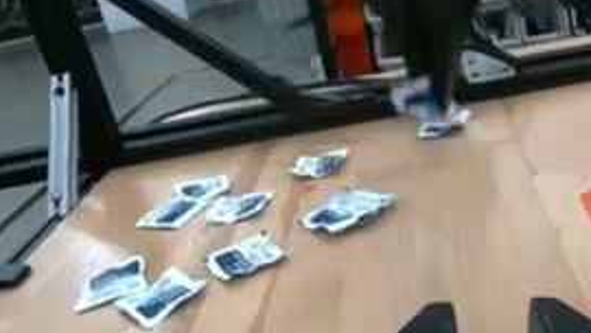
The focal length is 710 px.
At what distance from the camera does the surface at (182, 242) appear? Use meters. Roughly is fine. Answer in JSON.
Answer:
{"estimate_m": 0.57}
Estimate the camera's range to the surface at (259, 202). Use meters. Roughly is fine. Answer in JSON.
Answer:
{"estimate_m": 0.61}
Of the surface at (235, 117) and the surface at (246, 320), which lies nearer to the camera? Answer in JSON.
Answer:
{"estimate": "surface at (246, 320)"}
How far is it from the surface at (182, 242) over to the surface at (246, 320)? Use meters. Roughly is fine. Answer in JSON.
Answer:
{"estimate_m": 0.15}
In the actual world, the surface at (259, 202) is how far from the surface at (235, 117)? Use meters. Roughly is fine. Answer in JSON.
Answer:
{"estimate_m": 0.22}
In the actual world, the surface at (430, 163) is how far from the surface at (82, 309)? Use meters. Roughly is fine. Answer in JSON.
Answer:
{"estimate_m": 0.29}
